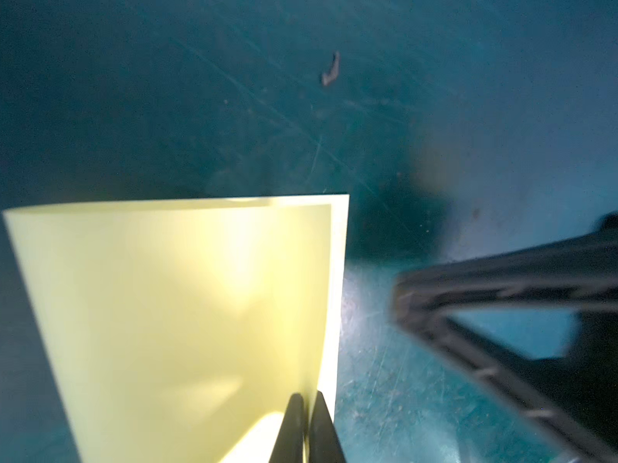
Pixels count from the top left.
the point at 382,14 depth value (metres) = 0.088
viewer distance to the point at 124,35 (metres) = 0.065
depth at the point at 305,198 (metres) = 0.093
